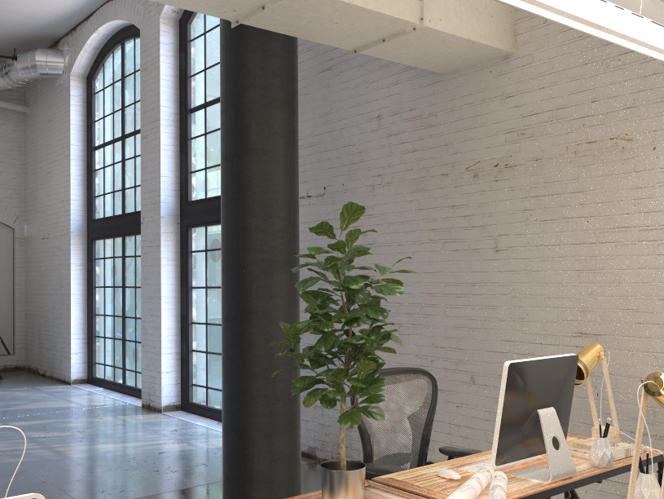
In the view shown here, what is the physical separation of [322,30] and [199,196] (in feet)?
15.0

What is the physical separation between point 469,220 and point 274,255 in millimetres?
1379

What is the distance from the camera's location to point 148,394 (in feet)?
28.6

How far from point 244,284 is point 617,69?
8.34 feet

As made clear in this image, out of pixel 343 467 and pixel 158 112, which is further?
pixel 158 112

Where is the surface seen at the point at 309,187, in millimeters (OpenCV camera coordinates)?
(-202, -539, 6361)

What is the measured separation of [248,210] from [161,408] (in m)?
4.64

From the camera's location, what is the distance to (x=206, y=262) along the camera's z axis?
8.33 meters

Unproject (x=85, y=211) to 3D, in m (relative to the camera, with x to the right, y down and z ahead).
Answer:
(-3.80, -0.59, 11.04)

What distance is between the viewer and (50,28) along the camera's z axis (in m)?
10.9

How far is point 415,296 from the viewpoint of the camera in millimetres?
5360

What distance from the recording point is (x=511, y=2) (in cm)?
226

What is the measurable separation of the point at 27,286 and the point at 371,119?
895 cm

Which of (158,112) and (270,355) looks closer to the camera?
(270,355)

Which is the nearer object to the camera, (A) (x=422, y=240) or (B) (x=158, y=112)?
(A) (x=422, y=240)

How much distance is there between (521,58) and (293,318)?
2216 millimetres

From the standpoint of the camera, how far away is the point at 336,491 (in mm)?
2469

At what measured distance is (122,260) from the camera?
10.1 m

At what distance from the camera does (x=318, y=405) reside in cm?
619

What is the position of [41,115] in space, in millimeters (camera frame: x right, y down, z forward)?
(-4864, -2248, 11981)

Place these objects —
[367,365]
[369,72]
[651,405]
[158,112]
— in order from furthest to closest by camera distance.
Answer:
1. [158,112]
2. [369,72]
3. [651,405]
4. [367,365]

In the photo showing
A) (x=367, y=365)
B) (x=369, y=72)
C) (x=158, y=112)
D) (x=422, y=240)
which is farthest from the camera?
(x=158, y=112)

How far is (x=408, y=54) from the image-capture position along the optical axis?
4.71m
